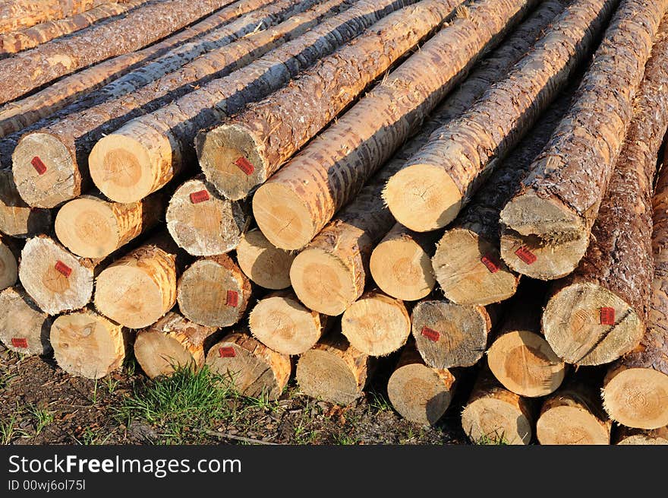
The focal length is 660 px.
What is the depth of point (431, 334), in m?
4.707
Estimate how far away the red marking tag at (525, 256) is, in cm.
407.8
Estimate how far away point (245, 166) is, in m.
4.516
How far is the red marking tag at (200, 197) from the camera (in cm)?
473.8
